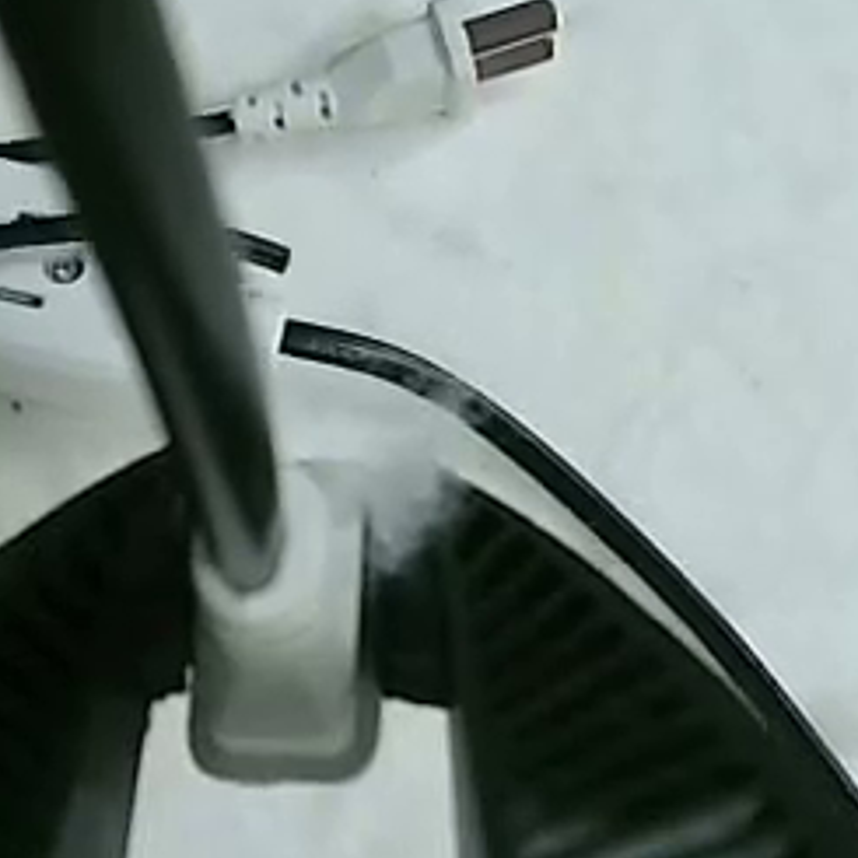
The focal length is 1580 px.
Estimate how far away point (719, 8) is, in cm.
26.6
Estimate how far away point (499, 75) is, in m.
0.257
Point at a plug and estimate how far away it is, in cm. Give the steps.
Pixel: (278, 670)
Opposite edges: (194, 625), (362, 625)
Size in pixels = 362 - 194 = 168 px
Physical size ~ 1.2 cm
Distance = focal length * physical size / size in pixels = 1580 * 1.2 / 168 = 11.3 cm
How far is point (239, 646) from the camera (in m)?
0.114
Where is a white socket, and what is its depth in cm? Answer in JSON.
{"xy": [15, 313], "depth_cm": 21.3}
